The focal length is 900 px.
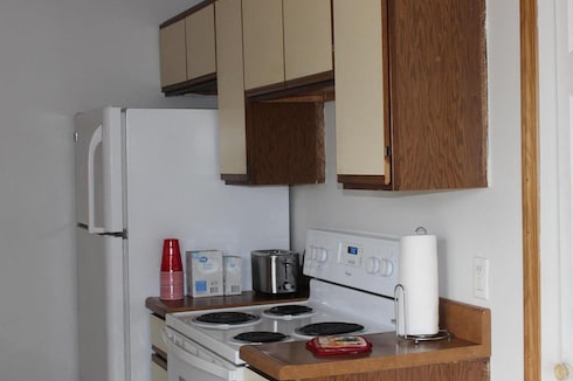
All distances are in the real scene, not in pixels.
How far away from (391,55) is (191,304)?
1403 mm

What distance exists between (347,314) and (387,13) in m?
1.18

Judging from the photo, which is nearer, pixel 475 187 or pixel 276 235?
pixel 475 187

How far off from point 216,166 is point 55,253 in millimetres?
1032

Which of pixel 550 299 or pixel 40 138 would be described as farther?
pixel 40 138

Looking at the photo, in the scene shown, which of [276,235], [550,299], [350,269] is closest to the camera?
[550,299]

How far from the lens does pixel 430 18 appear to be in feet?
8.15

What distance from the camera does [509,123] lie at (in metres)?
2.47

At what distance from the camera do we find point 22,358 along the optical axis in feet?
13.6

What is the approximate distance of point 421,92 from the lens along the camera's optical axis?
2478mm

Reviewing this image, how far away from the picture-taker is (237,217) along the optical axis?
3.69 metres

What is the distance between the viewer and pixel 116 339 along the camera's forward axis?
11.7 feet

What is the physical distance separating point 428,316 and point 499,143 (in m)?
0.54

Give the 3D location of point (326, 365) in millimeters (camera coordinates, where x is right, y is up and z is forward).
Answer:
(108, -466, 2387)

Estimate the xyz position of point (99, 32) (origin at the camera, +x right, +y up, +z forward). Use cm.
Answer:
(-88, 75, 422)

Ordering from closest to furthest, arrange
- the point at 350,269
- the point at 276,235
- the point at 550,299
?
the point at 550,299
the point at 350,269
the point at 276,235

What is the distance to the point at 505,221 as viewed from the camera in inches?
97.6

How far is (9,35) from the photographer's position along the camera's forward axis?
4079 mm

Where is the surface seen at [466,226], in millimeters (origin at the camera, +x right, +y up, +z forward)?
(530, -105, 2654)

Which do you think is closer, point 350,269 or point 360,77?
point 360,77

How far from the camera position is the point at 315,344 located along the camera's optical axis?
8.28 ft

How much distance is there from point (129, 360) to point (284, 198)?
3.01ft

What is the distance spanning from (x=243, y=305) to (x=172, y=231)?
44 cm
